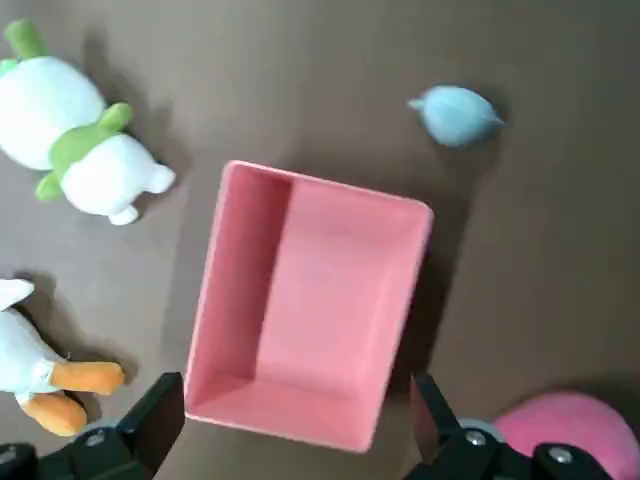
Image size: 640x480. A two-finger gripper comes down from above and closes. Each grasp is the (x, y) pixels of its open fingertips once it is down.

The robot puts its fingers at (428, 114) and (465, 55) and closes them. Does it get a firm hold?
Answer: No

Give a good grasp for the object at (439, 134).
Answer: [[433, 145], [479, 91]]

